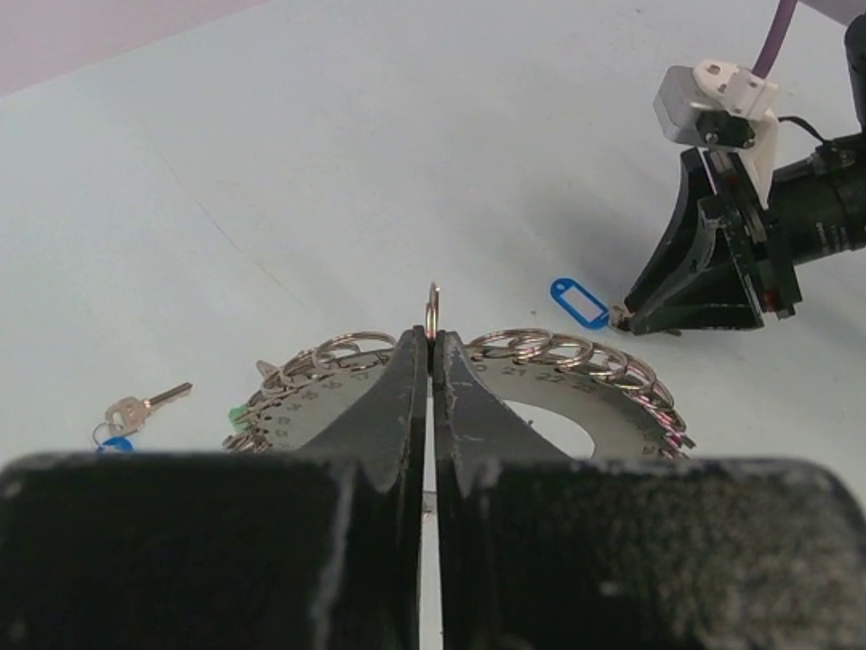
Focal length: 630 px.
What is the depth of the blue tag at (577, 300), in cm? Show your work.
Real span ≈ 4.8 cm
Edges: (556, 280), (604, 325)
Apparent span = √((604 − 556)² + (325 − 280)²) = 66 px
Depth = focal length × real span / apparent span = 630 × 4.8 / 66 = 45.8 cm
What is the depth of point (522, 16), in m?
0.654
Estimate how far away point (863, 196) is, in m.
0.328
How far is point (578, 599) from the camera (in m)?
0.029
